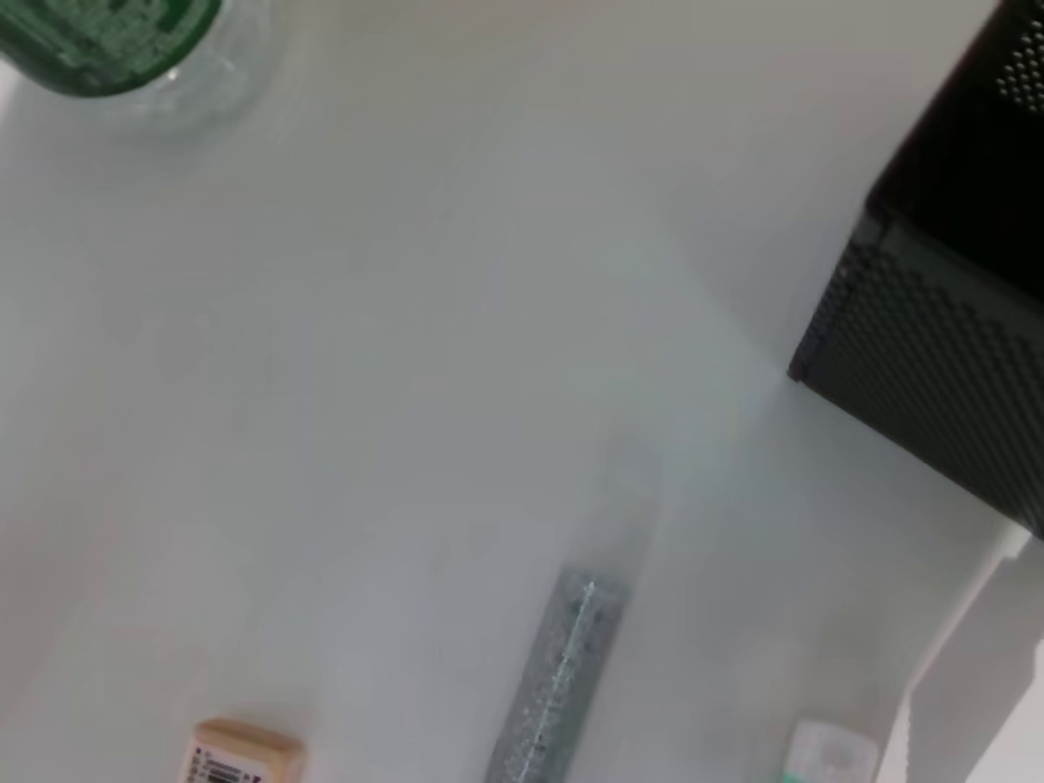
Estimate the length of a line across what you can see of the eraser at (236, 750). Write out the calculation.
Actual span ≈ 2.4 cm
Endpoints: (188, 750), (305, 750)
Span in the image = 305 - 188 = 117 px
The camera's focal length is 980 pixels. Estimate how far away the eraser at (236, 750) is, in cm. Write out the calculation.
Distance = focal length × actual span / span in the image = 980 × 2.4 / 117 = 20.1 cm
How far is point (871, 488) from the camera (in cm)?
20.0
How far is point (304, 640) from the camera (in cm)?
21.6
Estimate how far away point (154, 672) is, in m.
0.221
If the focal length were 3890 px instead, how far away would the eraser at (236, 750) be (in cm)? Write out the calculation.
Distance = focal length × actual span / span in the image = 3890 × 2.4 / 117 = 79.8 cm
